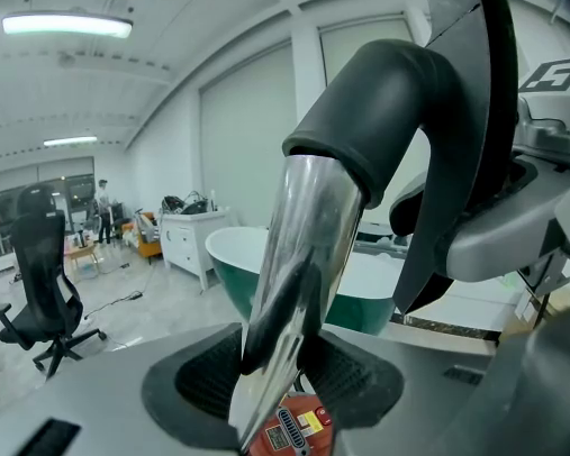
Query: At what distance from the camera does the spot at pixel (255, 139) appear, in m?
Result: 1.696 meters.
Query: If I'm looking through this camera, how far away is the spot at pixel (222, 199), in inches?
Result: Estimated at 82.5 inches.
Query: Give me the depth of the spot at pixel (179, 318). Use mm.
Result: Its depth is about 1135 millimeters.
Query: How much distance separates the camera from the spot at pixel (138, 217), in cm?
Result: 224.5 centimeters.
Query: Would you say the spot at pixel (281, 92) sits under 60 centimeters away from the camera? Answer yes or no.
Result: no
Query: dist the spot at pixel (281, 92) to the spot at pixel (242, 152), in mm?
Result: Estimated: 753 millimeters.
